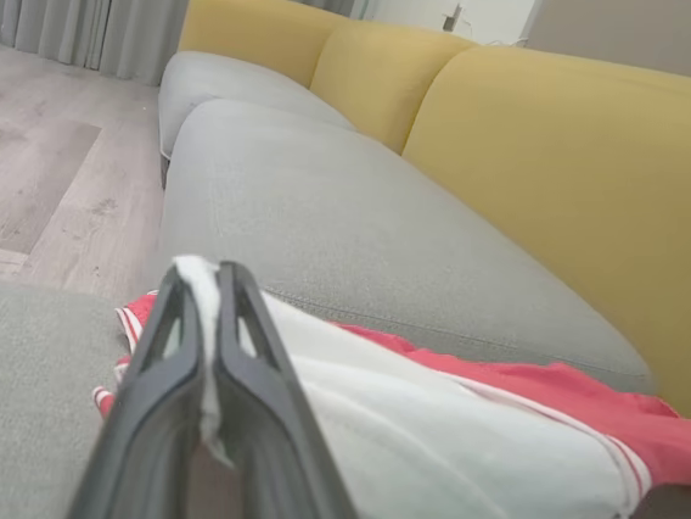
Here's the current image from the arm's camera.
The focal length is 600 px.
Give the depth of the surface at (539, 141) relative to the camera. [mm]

~1183 mm

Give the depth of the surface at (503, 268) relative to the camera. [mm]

~833 mm

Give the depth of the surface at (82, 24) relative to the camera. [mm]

~3159 mm

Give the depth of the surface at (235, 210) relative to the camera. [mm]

~743 mm

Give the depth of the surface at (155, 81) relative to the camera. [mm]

~3389 mm

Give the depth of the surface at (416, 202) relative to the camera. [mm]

~992 mm

